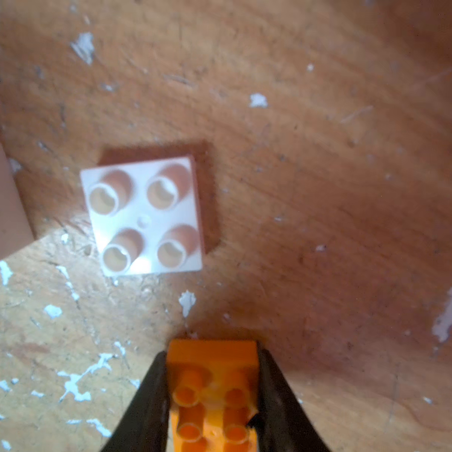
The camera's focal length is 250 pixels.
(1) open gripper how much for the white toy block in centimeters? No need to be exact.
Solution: About 3 centimeters.
